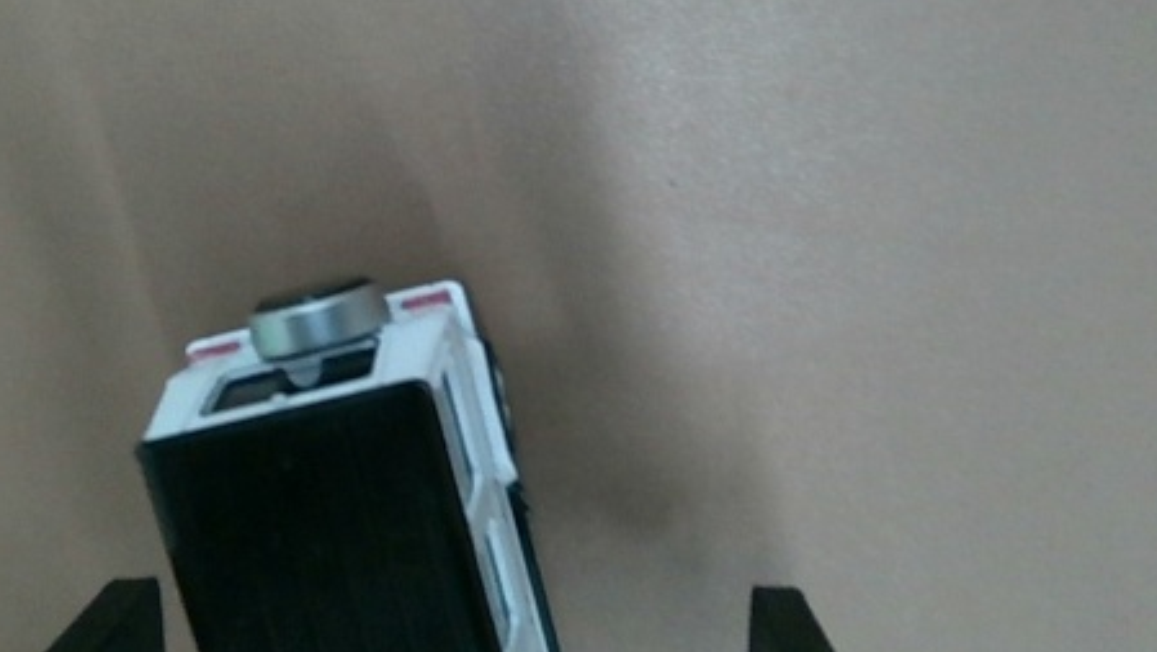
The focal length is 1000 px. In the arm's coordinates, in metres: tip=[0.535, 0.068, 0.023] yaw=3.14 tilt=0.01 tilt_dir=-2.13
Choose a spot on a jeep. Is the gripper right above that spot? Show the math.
Jeep: pixel (372, 619)
Going straight down, the gripper lands at: (466, 611)
Error right in the picture ~ -0.011 m
Error up in the picture ~ 0.013 m
Picture right, in the arm's axes = (cos(yaw), sin(yaw)) = (cos(3.14), sin(3.14)) = (-1.000, 0.002)
Picture up, in the arm's axes = (-sin(yaw), cos(yaw)) = (-0.002, -1.000)
Move = error right * picture right + error up * picture up = -0.011 * (-1.000, 0.002) + 0.013 * (-0.002, -1.000) = (0.011, -0.013) m
Target = tip + move = (0.535, 0.068) + (0.011, -0.013) = (0.546, 0.055) m
Length of the move = sqrt(0.011**2 + (-0.013)**2) = 0.017 m
Lined up (within 0.02 m)? 0.017 < 0.02, so yes
